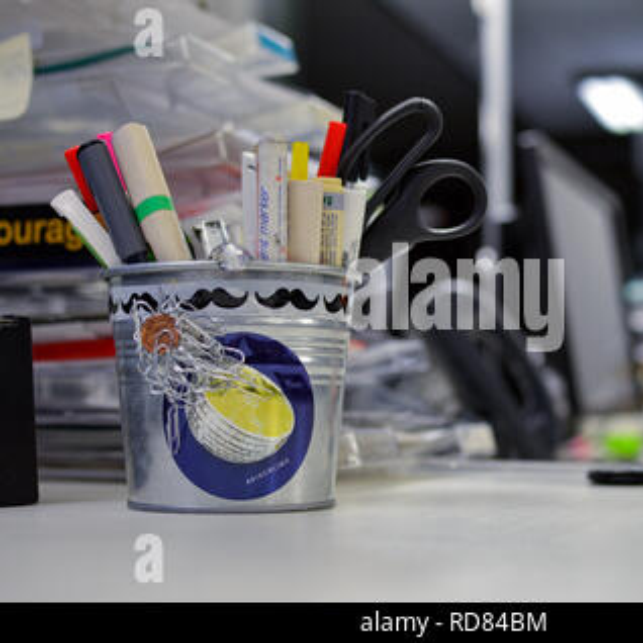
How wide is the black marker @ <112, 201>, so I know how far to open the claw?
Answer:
Roughly 13 mm.
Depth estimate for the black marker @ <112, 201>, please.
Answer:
Roughly 699 mm.
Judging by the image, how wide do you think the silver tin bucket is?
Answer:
Roughly 109 mm.
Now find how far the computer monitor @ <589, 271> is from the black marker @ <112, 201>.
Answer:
Roughly 1173 mm.
